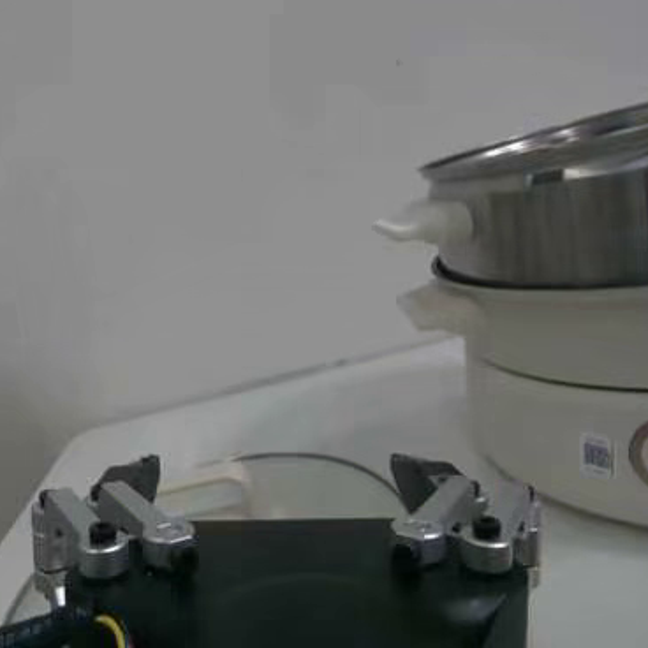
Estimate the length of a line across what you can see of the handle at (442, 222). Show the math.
Physical size ~ 5.1 cm
Edge pixels: (392, 218), (473, 226)
Size in pixels = sqrt((473 - 392)**2 + (226 - 218)**2) = 81 px
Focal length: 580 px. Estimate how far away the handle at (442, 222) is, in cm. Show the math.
Distance = focal length * physical size / size in pixels = 580 * 5.1 / 81 = 36.5 cm
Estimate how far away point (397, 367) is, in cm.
67.1
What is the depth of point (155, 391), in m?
0.74
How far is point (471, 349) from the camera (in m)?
0.39
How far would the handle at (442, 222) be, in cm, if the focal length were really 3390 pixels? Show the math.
Distance = focal length * physical size / size in pixels = 3390 * 5.1 / 81 = 213.4 cm
